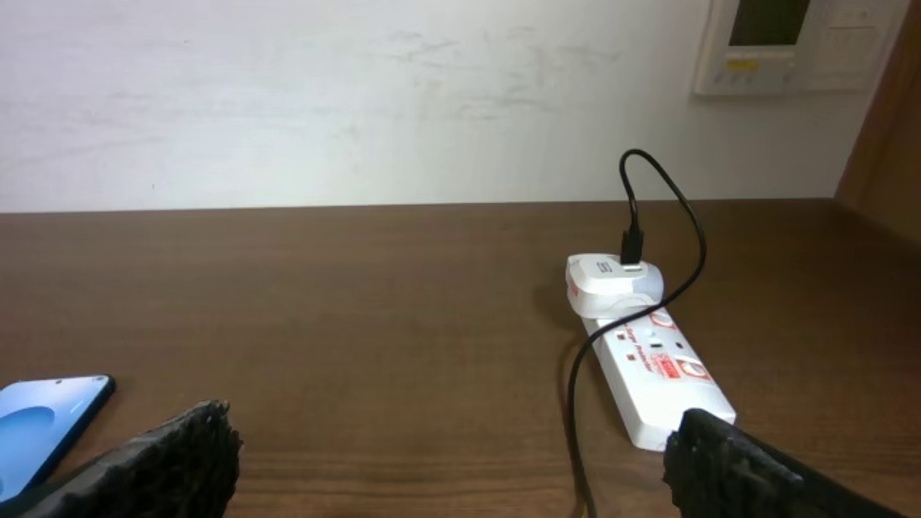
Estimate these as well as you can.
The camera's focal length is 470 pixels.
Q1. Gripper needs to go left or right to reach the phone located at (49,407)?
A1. left

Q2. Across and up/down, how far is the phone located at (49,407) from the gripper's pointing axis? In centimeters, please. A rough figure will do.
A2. left 27, down 15

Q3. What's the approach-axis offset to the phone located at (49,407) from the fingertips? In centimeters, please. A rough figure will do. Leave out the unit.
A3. 16

